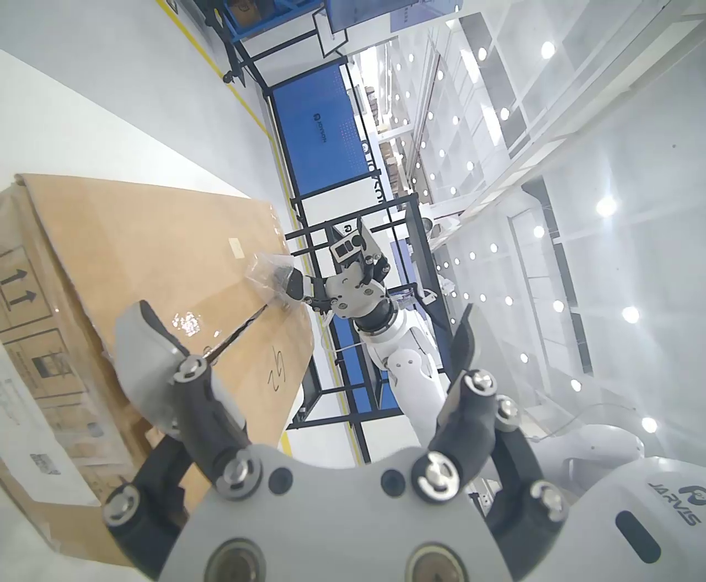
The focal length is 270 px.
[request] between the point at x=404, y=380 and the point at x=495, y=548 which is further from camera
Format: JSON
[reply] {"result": "point at x=404, y=380"}
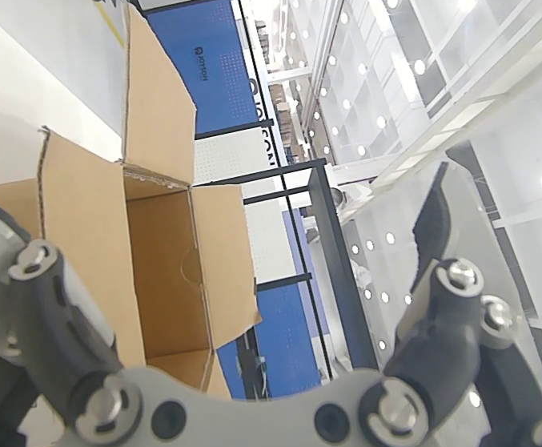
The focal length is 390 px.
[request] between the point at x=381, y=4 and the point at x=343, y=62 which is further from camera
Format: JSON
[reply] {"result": "point at x=343, y=62"}
